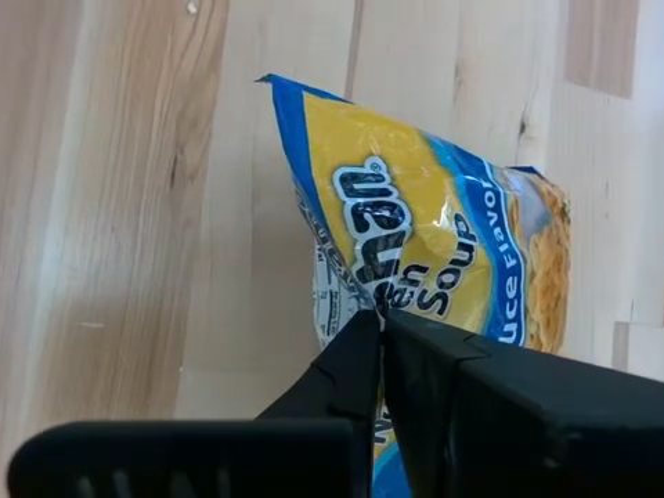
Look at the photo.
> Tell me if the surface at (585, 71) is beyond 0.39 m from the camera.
no
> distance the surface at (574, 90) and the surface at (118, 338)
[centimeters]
20.7 cm
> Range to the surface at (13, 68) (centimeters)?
13.3 cm
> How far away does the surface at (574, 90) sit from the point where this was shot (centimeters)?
19.6 cm
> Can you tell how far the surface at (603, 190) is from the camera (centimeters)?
19.7 cm
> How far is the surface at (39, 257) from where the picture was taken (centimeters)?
13.2 cm
